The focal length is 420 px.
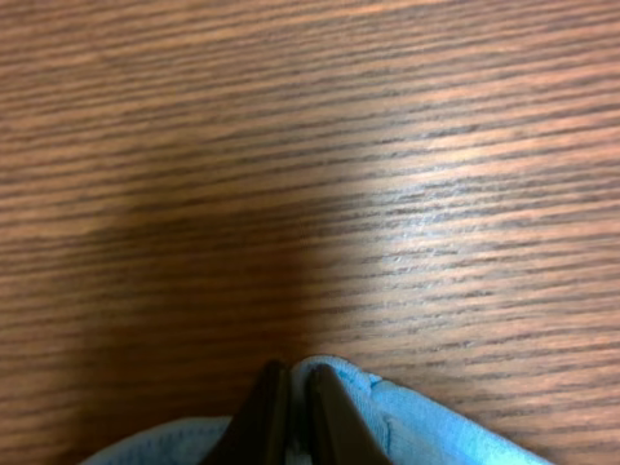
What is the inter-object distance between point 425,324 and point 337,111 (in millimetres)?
55

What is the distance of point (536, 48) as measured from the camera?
100 mm

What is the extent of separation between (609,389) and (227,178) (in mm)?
103

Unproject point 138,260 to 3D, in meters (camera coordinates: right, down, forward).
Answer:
(-0.042, 0.007, 0.101)

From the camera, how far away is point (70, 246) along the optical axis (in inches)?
4.01

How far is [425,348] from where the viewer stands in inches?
3.93

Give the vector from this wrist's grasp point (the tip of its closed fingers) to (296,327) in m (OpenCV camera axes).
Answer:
(0.000, -0.011, 0.005)

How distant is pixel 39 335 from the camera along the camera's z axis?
0.334 feet

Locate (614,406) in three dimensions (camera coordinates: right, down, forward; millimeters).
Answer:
(71, 41, 99)

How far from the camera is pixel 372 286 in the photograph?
0.329 ft

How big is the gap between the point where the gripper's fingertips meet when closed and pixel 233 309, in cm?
2.3

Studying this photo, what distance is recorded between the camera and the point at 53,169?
102mm

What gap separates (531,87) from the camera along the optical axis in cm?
10.0

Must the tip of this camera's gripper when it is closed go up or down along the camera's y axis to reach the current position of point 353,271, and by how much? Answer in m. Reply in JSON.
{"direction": "up", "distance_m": 0.025}

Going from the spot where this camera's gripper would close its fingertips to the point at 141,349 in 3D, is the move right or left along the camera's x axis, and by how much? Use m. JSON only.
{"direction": "left", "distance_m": 0.038}

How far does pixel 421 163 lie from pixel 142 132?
0.068m

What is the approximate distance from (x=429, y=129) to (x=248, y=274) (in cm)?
5.5

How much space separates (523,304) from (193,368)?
0.080 m

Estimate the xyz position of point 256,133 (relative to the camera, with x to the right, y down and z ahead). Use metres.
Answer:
(-0.013, -0.024, 0.101)

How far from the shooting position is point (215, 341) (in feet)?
0.331

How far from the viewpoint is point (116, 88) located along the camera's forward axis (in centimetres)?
10.2

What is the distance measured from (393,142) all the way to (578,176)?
0.145 ft
